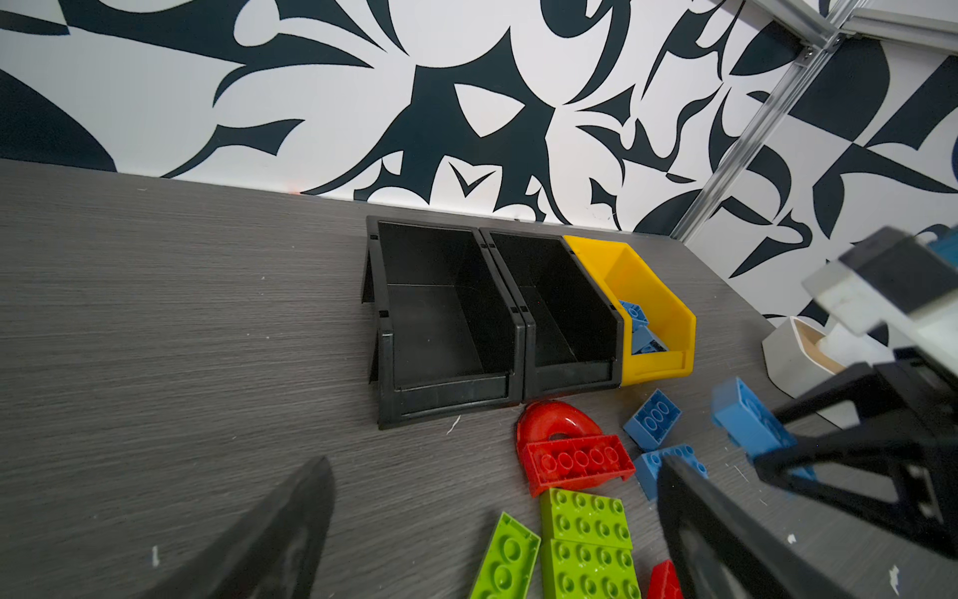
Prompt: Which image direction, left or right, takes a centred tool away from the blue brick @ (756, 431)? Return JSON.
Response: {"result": "left"}

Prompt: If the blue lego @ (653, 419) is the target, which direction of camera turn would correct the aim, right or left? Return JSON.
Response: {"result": "right"}

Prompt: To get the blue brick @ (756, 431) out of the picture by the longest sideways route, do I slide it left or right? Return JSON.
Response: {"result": "left"}

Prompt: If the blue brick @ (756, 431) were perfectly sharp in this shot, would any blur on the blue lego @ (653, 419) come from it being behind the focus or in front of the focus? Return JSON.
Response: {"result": "behind the focus"}

